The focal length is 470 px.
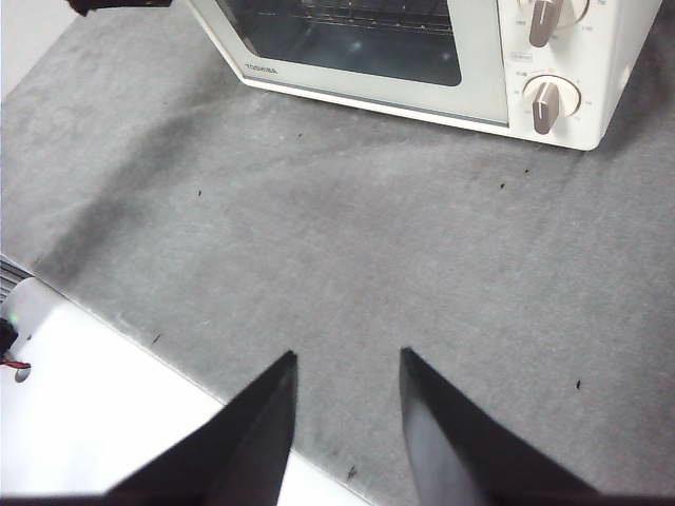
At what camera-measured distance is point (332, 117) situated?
1.589ft

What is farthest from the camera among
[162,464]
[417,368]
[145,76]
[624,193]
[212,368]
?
[145,76]

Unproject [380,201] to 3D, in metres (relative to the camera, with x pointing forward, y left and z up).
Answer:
(0.419, -0.030, 0.044)

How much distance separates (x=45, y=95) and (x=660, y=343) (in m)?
0.809

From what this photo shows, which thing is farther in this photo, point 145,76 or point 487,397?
point 145,76

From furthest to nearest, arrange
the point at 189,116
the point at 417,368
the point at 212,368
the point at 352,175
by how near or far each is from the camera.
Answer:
the point at 189,116 > the point at 352,175 > the point at 212,368 > the point at 417,368

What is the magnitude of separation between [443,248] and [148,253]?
302 mm

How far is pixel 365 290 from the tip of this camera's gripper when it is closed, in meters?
0.264

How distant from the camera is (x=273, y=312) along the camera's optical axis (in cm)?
40.8

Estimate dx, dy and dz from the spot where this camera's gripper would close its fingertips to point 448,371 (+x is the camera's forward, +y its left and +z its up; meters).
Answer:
(0.214, -0.072, -0.055)

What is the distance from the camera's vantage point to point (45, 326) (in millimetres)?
491

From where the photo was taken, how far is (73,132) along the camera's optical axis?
636 mm

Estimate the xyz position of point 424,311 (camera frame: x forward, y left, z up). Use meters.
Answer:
(0.362, -0.060, -0.046)

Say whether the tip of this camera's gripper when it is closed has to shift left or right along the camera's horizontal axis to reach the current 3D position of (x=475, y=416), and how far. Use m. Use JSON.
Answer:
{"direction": "right", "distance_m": 0.022}

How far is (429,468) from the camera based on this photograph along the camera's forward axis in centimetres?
9.3

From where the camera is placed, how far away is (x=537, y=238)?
35.6 cm

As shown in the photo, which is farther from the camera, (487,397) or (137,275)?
(137,275)

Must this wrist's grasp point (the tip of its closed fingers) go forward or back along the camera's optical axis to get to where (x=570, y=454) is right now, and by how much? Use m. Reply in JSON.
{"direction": "forward", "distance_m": 0.168}

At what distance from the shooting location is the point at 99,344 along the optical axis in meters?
0.457

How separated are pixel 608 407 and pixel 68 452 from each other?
1.402ft

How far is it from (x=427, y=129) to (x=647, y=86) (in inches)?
6.88

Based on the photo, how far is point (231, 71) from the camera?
578mm

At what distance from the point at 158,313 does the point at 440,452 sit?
415 millimetres

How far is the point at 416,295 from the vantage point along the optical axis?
0.370 meters

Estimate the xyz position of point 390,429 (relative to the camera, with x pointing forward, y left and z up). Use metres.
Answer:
(0.333, -0.031, -0.124)

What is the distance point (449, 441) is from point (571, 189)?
334 mm

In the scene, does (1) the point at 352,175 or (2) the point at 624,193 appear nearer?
(2) the point at 624,193
